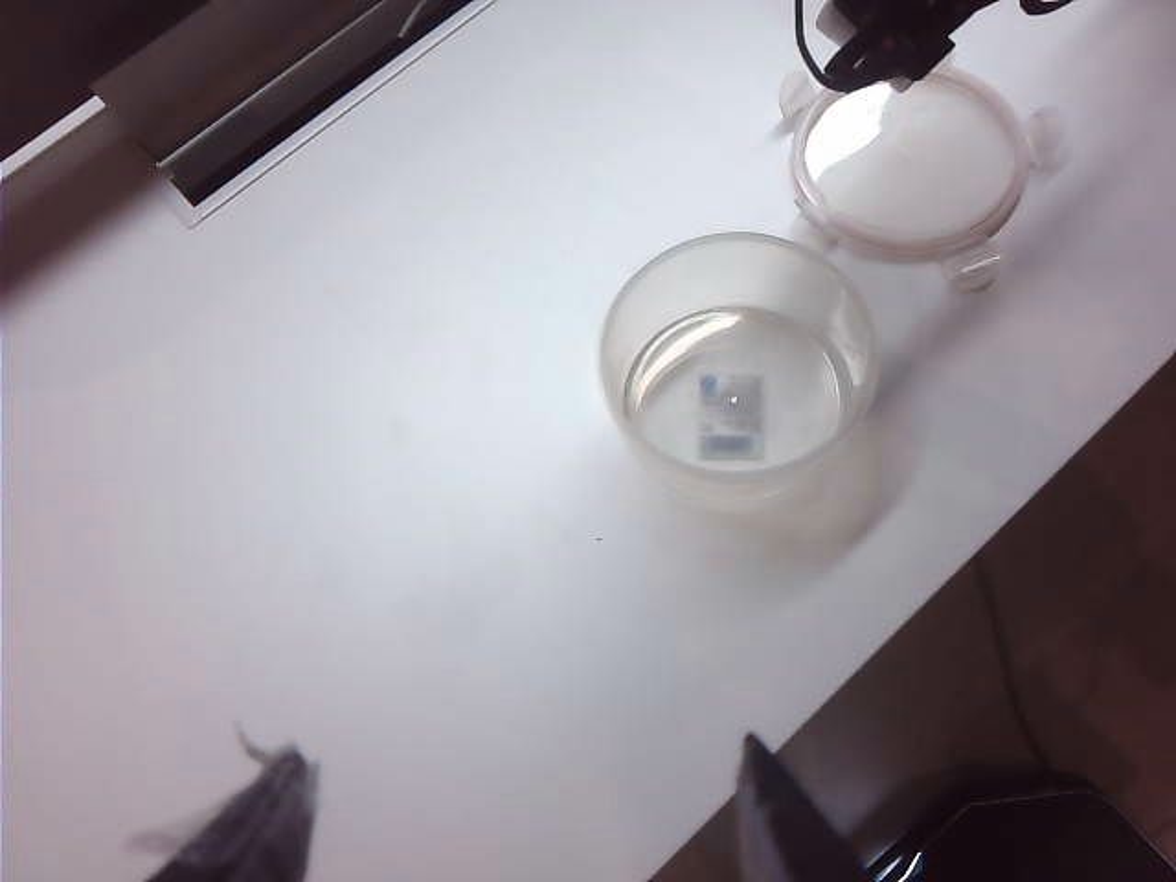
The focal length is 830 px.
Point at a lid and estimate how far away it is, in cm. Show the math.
Location: (912, 173)
Edge pixels: (797, 189), (1028, 148)
Size in the image = √((1028 - 797)² + (189 - 148)²) = 235 px
Physical size ≈ 15.9 cm
Depth = focal length · physical size / size in the image = 830 · 15.9 / 235 = 56.2 cm
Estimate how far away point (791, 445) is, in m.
0.519
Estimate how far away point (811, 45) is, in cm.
59.4
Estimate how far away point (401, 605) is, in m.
0.510
